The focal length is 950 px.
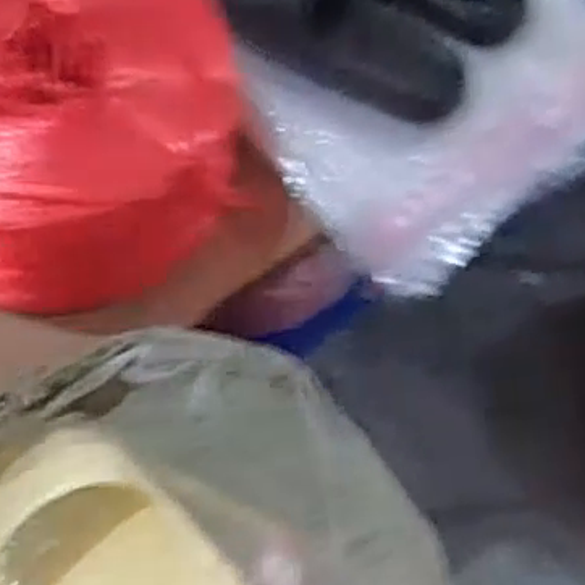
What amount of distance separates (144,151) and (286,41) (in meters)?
0.222

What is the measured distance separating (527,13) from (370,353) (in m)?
0.656

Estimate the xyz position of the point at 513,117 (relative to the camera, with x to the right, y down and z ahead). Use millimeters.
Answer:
(196, -156, 849)

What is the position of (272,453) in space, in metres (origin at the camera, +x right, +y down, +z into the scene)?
(-0.012, 0.092, 0.545)

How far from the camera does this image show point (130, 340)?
0.621 meters

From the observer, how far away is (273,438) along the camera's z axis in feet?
1.812

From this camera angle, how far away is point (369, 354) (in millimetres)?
1426

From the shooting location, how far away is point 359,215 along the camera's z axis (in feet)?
2.563

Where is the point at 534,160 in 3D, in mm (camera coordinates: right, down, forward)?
(222, -121, 877)

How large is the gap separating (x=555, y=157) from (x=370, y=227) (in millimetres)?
218

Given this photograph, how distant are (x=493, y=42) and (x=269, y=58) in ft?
0.690

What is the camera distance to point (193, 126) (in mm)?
695

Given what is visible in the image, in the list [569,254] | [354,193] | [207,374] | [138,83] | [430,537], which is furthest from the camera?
[569,254]

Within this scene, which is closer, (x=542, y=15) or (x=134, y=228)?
(x=134, y=228)

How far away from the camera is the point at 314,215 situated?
0.780 meters

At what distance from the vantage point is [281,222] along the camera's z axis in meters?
0.784

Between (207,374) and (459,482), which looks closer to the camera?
(207,374)

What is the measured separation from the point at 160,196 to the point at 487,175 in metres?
0.308

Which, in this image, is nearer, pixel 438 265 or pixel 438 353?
pixel 438 265

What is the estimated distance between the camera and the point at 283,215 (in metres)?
0.785

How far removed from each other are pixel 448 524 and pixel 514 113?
736mm

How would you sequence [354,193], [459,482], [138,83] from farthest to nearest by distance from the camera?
[459,482] > [354,193] > [138,83]

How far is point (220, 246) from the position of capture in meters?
0.788
